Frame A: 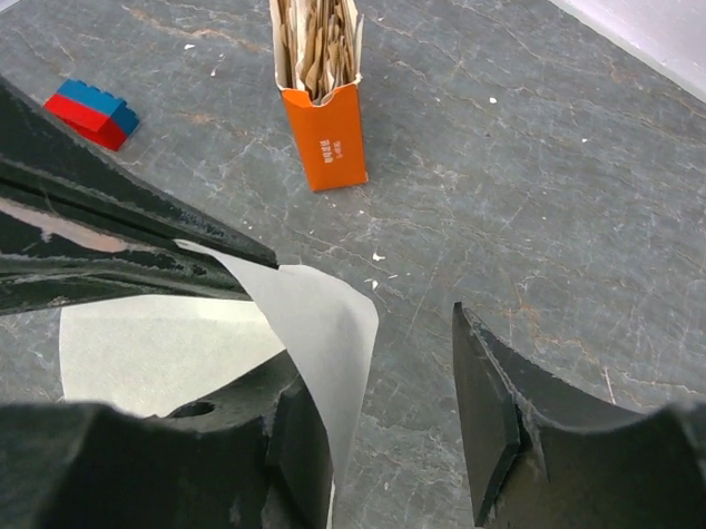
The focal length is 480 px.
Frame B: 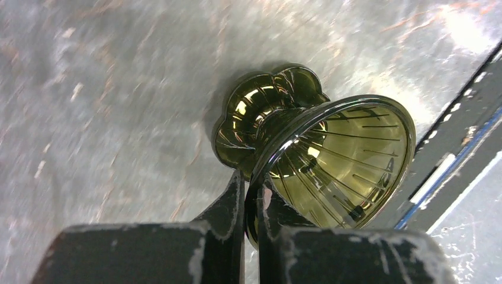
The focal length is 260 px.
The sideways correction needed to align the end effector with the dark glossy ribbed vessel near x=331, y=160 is 0.056 metres to the right.
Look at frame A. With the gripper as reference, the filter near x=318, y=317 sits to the left.
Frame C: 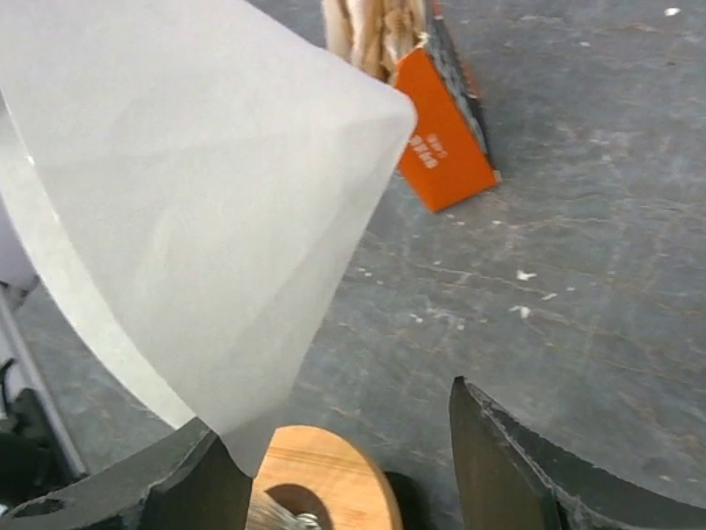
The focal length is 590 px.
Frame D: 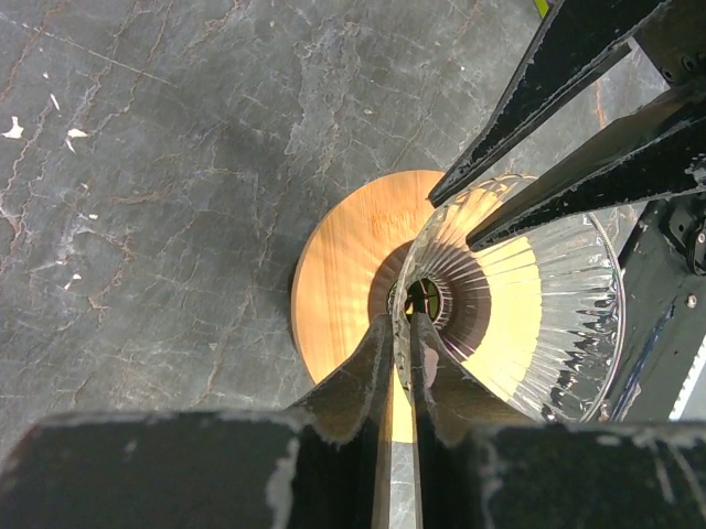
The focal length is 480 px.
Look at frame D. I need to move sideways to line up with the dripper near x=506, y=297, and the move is 0.046 metres to the right.
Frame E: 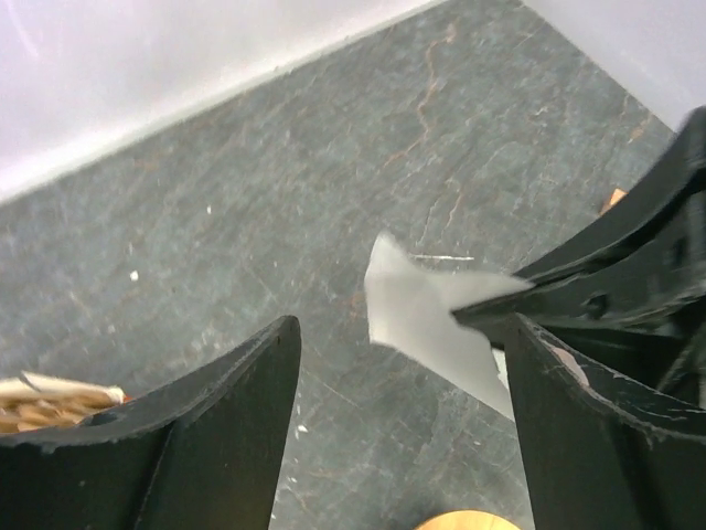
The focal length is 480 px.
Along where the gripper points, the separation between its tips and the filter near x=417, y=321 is 0.021 metres.
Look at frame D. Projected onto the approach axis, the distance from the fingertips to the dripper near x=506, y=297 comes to 0.044 metres.
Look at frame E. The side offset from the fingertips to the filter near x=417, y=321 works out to 0.006 metres to the right.
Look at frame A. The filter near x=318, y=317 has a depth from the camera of 0.123 metres.
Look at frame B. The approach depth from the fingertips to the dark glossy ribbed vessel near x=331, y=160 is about 0.025 metres.
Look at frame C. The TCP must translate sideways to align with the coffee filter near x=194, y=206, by 0.027 metres to the left.
